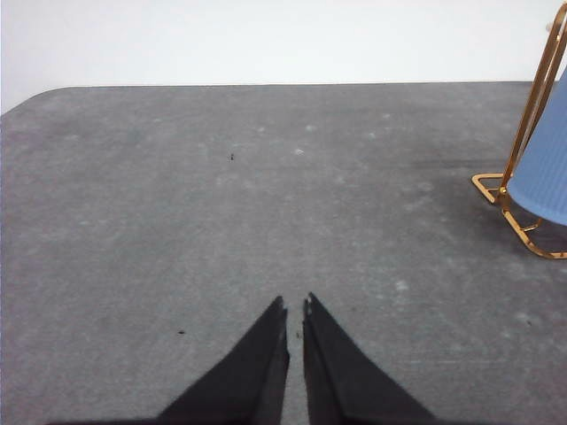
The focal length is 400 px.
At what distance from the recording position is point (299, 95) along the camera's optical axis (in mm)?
651

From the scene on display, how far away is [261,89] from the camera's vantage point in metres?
0.676

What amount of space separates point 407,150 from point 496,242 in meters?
0.179

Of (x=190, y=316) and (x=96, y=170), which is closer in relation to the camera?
(x=190, y=316)

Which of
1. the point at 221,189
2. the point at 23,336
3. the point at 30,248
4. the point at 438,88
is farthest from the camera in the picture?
the point at 438,88

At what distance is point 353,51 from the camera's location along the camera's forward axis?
0.670 metres

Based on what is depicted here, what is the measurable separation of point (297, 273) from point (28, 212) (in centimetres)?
26.0

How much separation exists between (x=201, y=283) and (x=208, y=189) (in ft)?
0.442

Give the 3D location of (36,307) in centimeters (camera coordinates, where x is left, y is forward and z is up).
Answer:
(17.5, 27.4, -6.5)

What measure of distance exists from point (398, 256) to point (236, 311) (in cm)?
13.2

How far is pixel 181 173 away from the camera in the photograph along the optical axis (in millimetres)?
429

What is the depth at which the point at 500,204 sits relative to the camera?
372 mm

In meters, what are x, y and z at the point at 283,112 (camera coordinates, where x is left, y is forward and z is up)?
(0.016, 0.586, 0.146)

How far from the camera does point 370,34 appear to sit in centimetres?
65.6

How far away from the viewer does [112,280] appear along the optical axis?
295 millimetres

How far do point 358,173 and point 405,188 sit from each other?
0.176 ft

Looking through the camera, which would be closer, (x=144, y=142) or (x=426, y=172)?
(x=426, y=172)

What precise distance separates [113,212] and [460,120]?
446mm

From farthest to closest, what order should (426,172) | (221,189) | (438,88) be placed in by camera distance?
(438,88) → (426,172) → (221,189)

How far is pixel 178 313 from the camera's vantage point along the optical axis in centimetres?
26.7

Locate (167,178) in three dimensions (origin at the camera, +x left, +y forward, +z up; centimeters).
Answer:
(13.2, 42.0, 3.5)

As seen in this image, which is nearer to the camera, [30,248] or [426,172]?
[30,248]

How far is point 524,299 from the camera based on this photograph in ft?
0.904
